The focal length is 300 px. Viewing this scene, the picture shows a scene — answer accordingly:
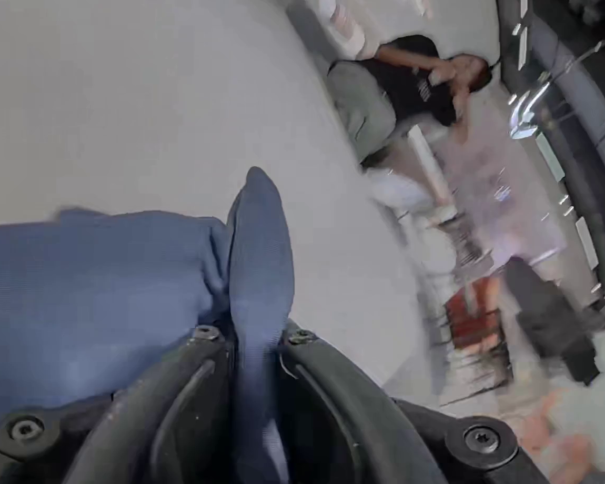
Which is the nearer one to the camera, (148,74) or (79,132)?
(79,132)

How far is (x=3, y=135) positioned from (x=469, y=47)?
5.403 m

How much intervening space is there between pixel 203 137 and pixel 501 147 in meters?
6.008

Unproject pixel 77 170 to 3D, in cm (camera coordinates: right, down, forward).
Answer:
(-14.4, -4.2, 15.1)

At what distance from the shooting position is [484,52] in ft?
12.217

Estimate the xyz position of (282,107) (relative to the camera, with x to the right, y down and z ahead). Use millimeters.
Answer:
(-30, -224, 463)

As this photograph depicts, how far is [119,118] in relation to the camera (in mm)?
190

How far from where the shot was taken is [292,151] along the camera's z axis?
423mm

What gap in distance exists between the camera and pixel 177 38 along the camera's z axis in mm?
286

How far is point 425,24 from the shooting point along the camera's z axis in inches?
120.53

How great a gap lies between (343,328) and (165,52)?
0.396m

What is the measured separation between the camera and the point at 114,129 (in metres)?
0.184

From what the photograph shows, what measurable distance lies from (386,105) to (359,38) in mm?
2204

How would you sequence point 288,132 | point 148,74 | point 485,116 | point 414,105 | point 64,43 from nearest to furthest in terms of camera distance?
point 64,43 < point 148,74 < point 288,132 < point 414,105 < point 485,116

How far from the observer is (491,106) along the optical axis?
15.381 feet

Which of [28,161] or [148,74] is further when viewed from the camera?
[148,74]

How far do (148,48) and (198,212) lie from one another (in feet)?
0.633

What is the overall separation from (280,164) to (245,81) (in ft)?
0.471

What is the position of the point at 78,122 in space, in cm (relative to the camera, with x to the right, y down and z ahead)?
(-15.7, -8.0, 15.7)

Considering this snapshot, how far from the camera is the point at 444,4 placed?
2.769 m

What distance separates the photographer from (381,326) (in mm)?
483

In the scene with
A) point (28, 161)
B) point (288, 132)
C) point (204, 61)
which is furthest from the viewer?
point (288, 132)

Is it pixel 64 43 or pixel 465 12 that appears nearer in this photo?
pixel 64 43
